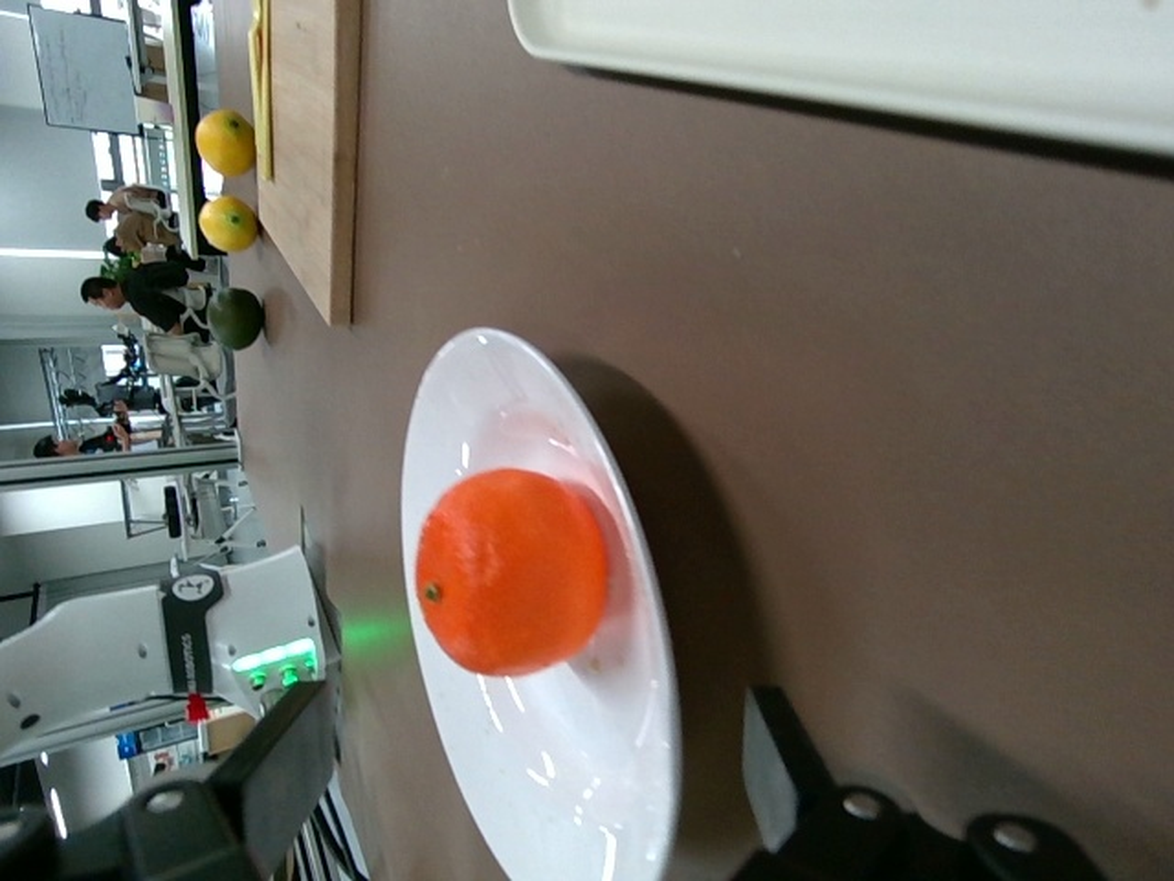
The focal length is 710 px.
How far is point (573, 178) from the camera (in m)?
0.26
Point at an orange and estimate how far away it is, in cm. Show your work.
Pixel: (510, 560)
Edges: (510, 468), (510, 674)
Size in the image = 674 - 468 = 206 px
Physical size ~ 6.7 cm
Distance = focal length * physical size / size in the image = 710 * 6.7 / 206 = 23.1 cm
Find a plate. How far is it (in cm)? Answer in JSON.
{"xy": [564, 753], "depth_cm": 28.2}
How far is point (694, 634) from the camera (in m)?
0.22
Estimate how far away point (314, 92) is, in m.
0.52
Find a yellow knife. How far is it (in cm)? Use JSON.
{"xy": [259, 35], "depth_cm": 65.3}
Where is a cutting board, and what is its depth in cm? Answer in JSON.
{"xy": [307, 200], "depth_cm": 56.5}
